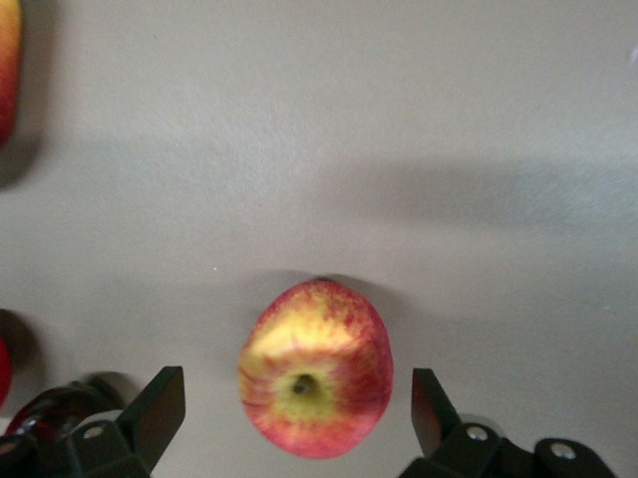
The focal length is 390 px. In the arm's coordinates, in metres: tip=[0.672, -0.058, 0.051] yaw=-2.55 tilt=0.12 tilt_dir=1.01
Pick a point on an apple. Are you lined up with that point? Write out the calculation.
Apple: at (315, 368)
Where the gripper would land: (297, 389)
Offset right in the picture ≈ 0.009 m
Offset up in the picture ≈ 0.013 m
Picture right, in the arm's axes = (cos(yaw), sin(yaw)) = (cos(-2.55), sin(-2.55)) = (-0.830, -0.558)
Picture up, in the arm's axes = (-sin(yaw), cos(yaw)) = (0.558, -0.830)
Move = offset right × picture right + offset up × picture up = 0.009 × (-0.830, -0.558) + 0.013 × (0.558, -0.830) = (0.000, -0.016) m
Goal = tip + move = (0.672, -0.058) + (0.000, -0.016) = (0.672, -0.074) m
Length of the move = √(0.000² + (-0.016)²) = 0.016 m
Lined up (within 0.02 m)? 0.016 < 0.02, so yes
